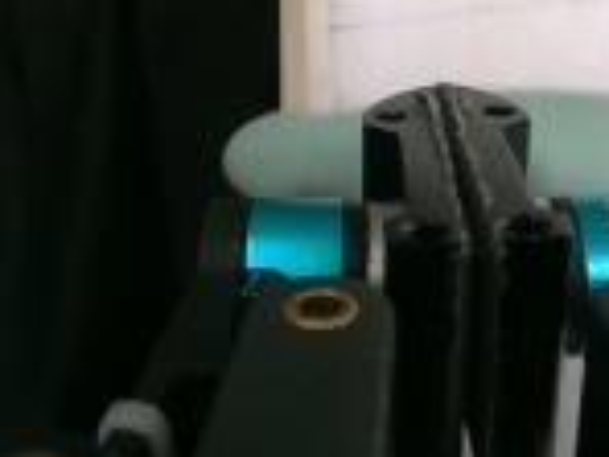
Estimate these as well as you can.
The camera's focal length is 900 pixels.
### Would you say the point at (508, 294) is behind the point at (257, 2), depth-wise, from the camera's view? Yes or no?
no

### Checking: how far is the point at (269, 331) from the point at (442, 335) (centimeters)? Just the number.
1.8

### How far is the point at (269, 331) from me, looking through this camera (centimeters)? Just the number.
7.0

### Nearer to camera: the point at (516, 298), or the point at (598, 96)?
point at (516, 298)

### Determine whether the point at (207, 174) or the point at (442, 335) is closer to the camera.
point at (442, 335)

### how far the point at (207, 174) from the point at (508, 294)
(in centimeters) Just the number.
16.0

